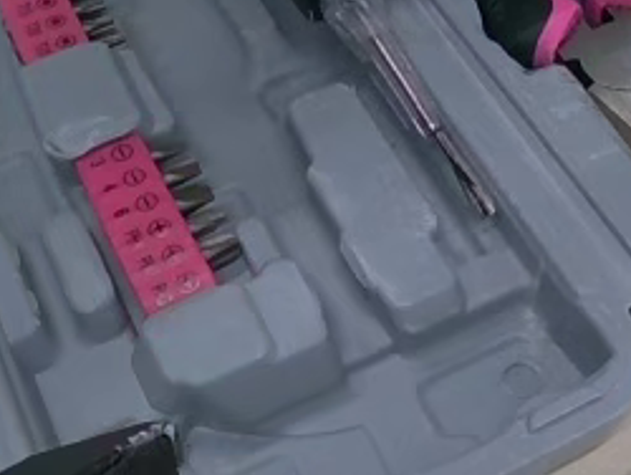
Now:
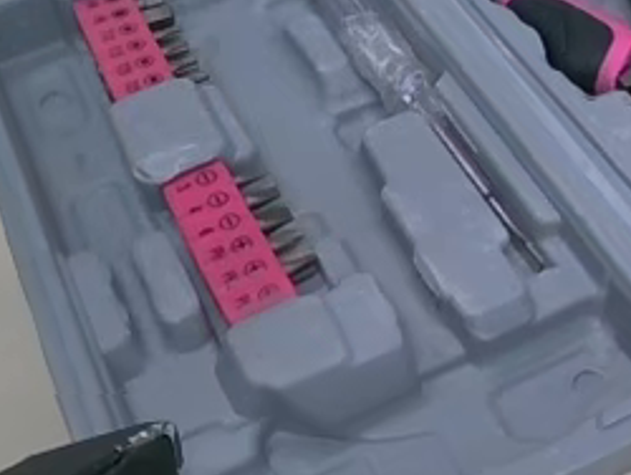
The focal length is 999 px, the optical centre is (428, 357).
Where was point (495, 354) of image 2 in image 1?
[424, 346]
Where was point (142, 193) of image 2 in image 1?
[54, 166]
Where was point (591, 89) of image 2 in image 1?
[529, 63]
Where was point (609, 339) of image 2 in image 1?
[542, 330]
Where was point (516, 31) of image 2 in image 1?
out of view
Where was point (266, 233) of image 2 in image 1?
[185, 215]
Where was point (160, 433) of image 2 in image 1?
on the gripper
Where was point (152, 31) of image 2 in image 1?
out of view
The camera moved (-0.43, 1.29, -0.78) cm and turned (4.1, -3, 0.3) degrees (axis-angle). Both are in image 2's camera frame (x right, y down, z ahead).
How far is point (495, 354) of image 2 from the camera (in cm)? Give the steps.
Same point in image 1: (424, 346)
Lens distortion: small
With the camera's turn undone = (424, 346) rotated by (-4.1, 3, -0.3) degrees = (477, 417)
Disparity in y = 417 - 354 = 63 px
Pixels from centre = 417 - 357 = 60 px
Depth = (focal length * move down - pixels from centre * move ahead) / disparity = (999 * 1.29 - 60 * (-0.78)) / 63 = (1288.71 - (-46.8)) / 63 = 1335.51 / 63 = 21.2 cm
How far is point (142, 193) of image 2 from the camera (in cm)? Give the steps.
Same point in image 1: (54, 166)
Lens distortion: small
With the camera's turn undone = (54, 166) rotated by (-4.1, 3, -0.3) degrees = (115, 244)
Disparity in y = 244 - 193 = 51 px
Pixels from centre = 244 - 357 = -113 px
Depth = (focal length * move down - pixels from centre * move ahead) / disparity = (999 * 1.29 - (-113) * (-0.78)) / 51 = (1288.71 - 88.14) / 51 = 1200.57 / 51 = 23.5 cm
